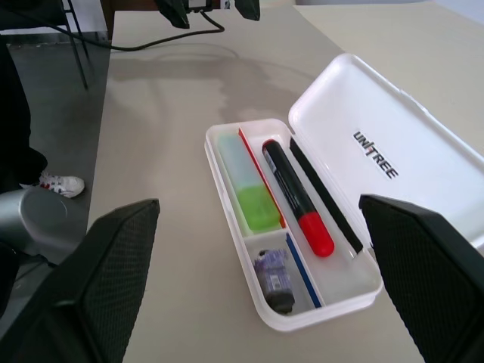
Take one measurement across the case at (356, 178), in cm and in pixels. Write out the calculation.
Actual size ≈ 17.2 cm
Opposite edges: (234, 243), (448, 130)
Size in pixels = sqrt((448 - 234)^2 + (243 - 130)^2) = 242 px
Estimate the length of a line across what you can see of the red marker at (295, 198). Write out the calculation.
Actual size ≈ 1.7 cm
Opposite edges: (289, 203), (306, 193)
Size in pixels = sqrt((306 - 289)^2 + (203 - 193)^2) = 20 px
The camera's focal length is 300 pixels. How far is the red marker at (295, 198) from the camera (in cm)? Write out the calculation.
Distance = focal length * actual size / size in pixels = 300 * 1.7 / 20 = 25.5 cm
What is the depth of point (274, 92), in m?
0.401
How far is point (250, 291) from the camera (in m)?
0.206
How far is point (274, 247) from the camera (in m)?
0.236
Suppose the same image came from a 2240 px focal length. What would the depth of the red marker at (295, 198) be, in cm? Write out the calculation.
Distance = focal length * actual size / size in pixels = 2240 * 1.7 / 20 = 190.4 cm
